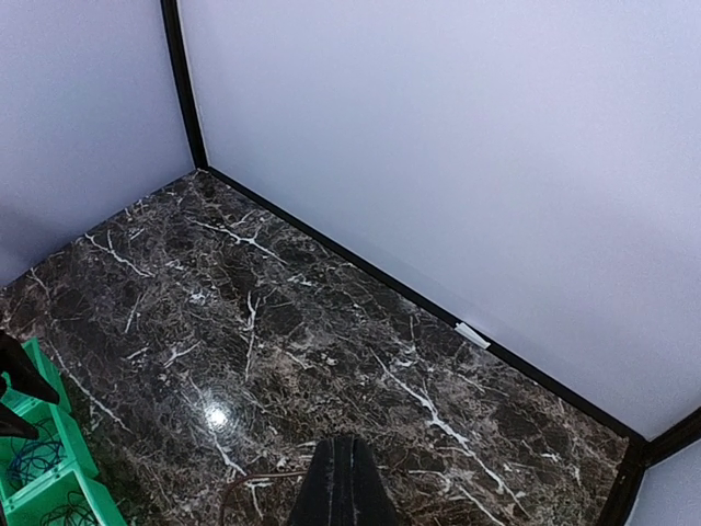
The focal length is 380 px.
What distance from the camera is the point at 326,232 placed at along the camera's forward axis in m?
0.74

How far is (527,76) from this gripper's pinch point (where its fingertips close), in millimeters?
395

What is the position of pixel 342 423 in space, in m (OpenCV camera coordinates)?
(0.003, 0.209, 0.462)

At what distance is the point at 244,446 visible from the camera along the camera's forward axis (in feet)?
1.43

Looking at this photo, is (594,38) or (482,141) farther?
(482,141)

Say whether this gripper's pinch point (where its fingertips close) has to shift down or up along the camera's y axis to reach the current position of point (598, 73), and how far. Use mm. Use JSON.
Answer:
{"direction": "up", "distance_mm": 236}

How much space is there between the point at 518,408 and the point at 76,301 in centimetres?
78.9

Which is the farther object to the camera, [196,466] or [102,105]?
[102,105]

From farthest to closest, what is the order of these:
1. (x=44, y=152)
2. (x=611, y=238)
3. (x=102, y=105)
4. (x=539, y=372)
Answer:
1. (x=102, y=105)
2. (x=44, y=152)
3. (x=539, y=372)
4. (x=611, y=238)

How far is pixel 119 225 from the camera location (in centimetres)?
76.9

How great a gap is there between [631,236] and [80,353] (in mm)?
810

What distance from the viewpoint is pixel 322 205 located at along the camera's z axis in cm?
70.9

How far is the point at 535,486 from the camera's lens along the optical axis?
0.38m

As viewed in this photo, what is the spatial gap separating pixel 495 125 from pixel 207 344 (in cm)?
50.4

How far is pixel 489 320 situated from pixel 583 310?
160 mm

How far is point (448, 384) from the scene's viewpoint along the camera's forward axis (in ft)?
1.64

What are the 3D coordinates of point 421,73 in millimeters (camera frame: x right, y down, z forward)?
(100, -234, 417)

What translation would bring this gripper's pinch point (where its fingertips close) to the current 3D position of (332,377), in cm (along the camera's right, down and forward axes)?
(-1.1, 10.7, 41.8)

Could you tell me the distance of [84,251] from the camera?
70.8 centimetres

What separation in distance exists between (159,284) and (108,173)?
387 millimetres

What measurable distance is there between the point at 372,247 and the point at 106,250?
0.56 metres

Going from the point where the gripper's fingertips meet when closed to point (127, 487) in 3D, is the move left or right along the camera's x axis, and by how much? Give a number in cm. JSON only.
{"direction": "left", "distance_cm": 28.0}

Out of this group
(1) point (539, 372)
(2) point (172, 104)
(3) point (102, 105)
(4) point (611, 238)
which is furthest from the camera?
(2) point (172, 104)

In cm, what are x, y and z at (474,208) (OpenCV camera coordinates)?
(17.8, -7.3, 47.1)

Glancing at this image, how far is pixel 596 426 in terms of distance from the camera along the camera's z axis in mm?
428

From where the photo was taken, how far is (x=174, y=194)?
33.29 inches

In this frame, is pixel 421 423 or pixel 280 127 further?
pixel 280 127
